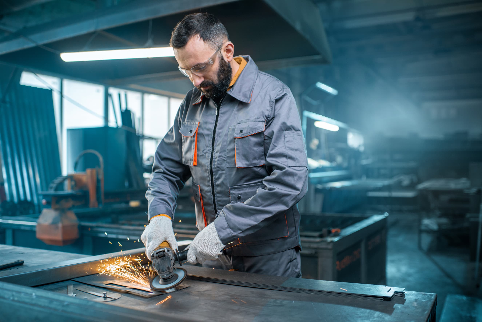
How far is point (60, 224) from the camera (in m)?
2.379
